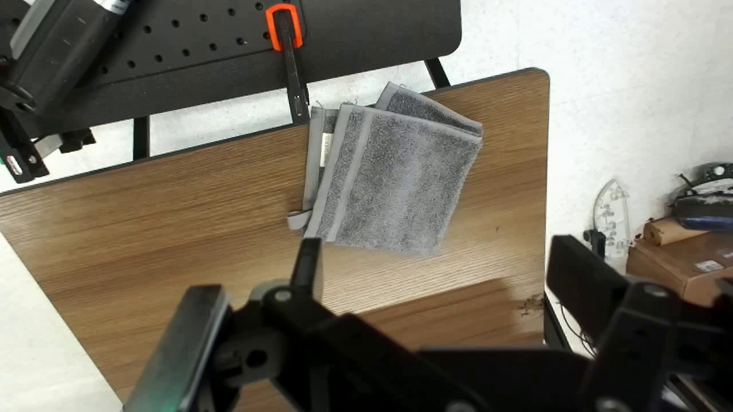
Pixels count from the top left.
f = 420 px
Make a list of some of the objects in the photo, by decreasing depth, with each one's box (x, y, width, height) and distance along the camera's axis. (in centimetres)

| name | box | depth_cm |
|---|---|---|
| brown paper roll | [644, 217, 63, 29] | 133.7 |
| cardboard box | [626, 232, 107, 75] | 123.2 |
| gray towel | [305, 104, 176, 150] | 46.1 |
| gray towel | [375, 82, 108, 55] | 44.0 |
| orange and black clamp | [266, 3, 44, 122] | 38.3 |

